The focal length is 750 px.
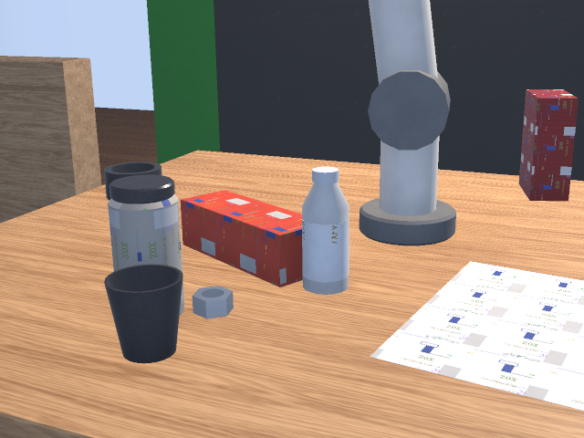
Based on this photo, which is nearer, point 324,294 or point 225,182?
point 324,294

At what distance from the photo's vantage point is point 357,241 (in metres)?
1.030

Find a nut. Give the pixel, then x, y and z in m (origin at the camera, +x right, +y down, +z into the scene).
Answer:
(213, 302), at (-0.083, 0.088, 0.788)

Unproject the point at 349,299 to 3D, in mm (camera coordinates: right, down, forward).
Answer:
(64, 90, 835)

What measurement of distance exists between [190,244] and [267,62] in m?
0.751

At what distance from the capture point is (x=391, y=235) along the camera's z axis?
100.7 centimetres

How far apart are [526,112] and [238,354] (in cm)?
76.8

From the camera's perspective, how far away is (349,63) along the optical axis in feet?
5.172

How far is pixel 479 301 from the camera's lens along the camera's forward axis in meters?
0.825

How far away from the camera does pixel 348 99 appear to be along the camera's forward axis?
1.599 meters

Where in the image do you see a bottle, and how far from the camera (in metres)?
[325, 234], 0.830 metres

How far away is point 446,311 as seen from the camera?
80.0cm

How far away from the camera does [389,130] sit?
977mm

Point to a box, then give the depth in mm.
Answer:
(547, 144), 1186 mm

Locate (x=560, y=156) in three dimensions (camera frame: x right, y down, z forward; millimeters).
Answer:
(427, -99, 1188)

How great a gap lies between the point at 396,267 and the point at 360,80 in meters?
0.737

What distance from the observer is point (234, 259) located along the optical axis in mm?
933

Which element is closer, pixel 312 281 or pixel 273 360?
pixel 273 360

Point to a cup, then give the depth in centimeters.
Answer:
(146,310), 67.4 centimeters

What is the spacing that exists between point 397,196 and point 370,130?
601 millimetres

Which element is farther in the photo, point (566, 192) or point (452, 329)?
point (566, 192)
